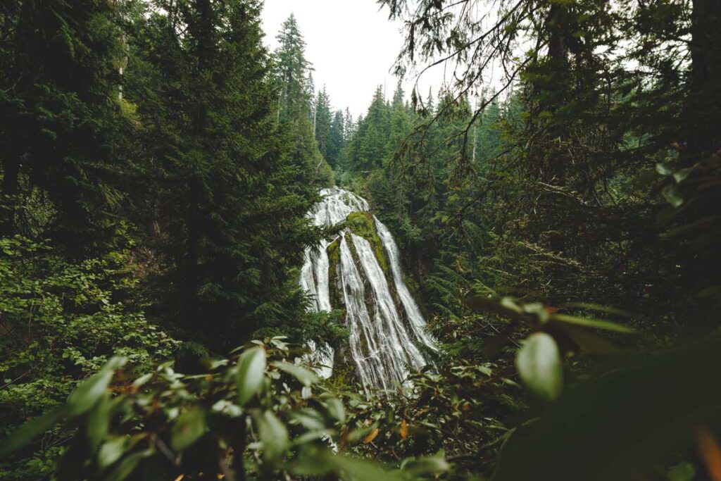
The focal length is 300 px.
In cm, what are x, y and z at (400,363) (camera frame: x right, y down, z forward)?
(171, 521, 1260)

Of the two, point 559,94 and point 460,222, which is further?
point 460,222

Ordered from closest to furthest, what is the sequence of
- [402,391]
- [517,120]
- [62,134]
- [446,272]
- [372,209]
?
[402,391] < [517,120] < [62,134] < [446,272] < [372,209]

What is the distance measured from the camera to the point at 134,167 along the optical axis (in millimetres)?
5234

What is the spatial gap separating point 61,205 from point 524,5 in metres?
8.22

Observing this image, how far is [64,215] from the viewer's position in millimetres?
5832

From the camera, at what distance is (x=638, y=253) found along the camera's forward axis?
1965 millimetres

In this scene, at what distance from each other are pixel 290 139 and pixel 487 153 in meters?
22.3

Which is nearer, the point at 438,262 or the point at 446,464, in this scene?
the point at 446,464

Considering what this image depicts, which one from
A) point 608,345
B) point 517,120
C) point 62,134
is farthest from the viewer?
point 62,134

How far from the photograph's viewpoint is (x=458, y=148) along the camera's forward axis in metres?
3.78

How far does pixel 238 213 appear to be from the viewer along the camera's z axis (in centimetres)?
601

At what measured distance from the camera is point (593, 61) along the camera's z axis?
78.3 inches

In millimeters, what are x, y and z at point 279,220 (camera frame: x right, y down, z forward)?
(-1737, -425, 6422)

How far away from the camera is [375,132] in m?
33.2

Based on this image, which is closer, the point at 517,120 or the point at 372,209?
the point at 517,120

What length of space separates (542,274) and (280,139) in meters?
6.24

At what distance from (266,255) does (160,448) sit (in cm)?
590

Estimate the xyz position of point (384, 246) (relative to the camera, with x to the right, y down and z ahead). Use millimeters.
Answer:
(1507, 405, 19047)

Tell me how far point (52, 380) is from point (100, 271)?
2455 mm

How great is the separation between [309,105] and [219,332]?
1546 inches

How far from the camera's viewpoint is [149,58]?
5547mm

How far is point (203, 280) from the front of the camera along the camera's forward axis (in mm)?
6062
